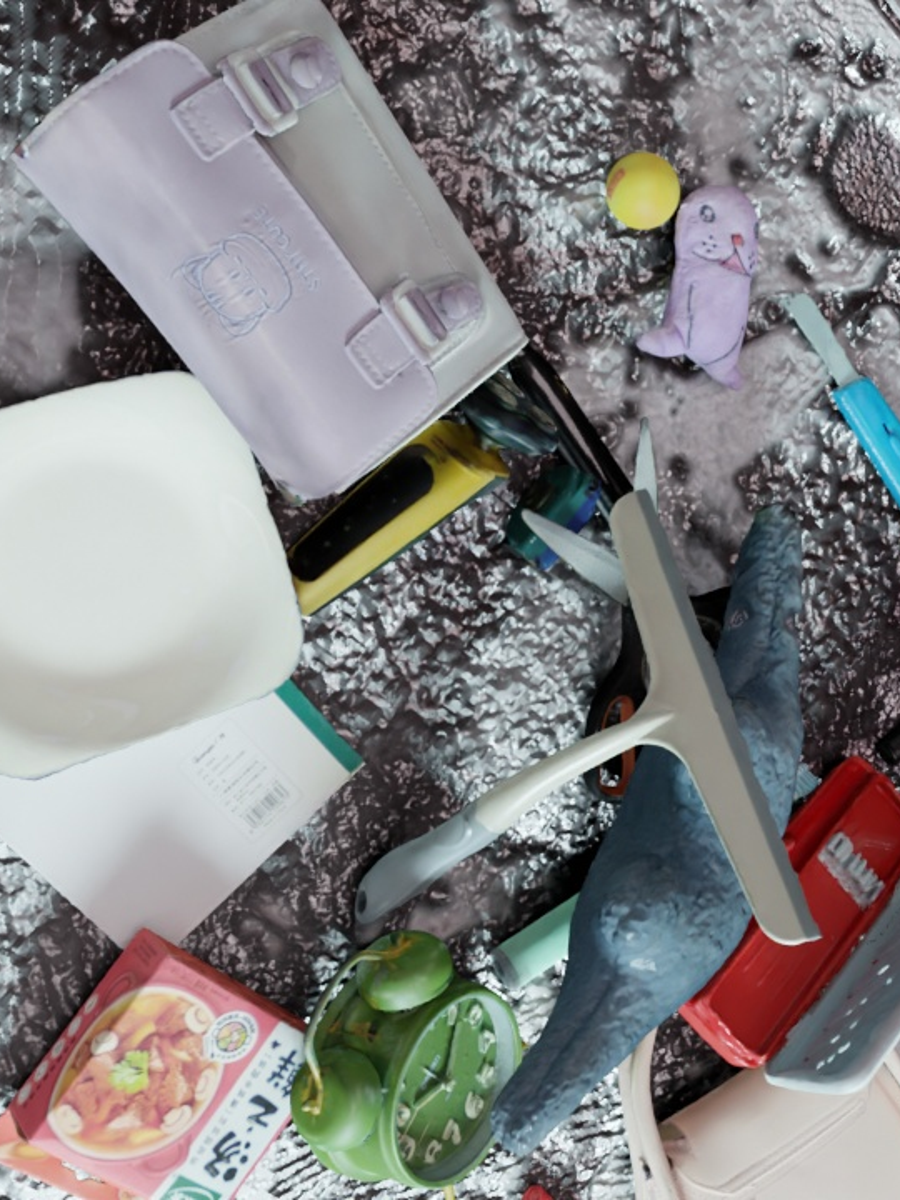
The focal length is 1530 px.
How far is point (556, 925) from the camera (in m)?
0.872
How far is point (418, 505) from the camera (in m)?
0.741
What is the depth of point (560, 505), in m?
0.799
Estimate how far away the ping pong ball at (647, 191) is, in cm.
82.5
